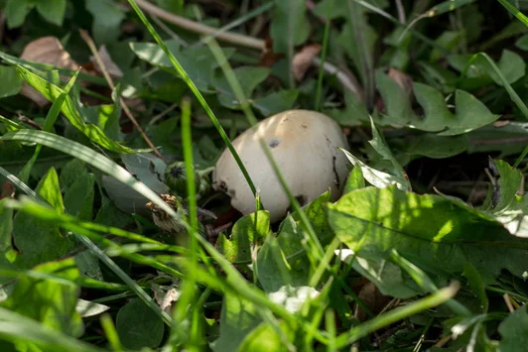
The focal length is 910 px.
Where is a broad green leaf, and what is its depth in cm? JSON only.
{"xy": [431, 234], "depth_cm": 27.7}
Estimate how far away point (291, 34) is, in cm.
37.7
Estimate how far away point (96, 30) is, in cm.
37.5
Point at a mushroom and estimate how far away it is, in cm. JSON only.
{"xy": [293, 158], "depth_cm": 30.4}
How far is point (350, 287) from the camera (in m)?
0.285
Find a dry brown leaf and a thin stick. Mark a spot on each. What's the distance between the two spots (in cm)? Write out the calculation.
Dry brown leaf: pixel (47, 58), depth ≈ 36.1 cm
Thin stick: pixel (228, 37), depth ≈ 38.5 cm
Offset in the image plane ≈ 7.1 cm
Depth offset = 38.5 − 36.1 = 2.4 cm
Straight-line distance = √(offset in the image plane² + depth offset²) = √(7.1² + 2.4²) = 7.5 cm
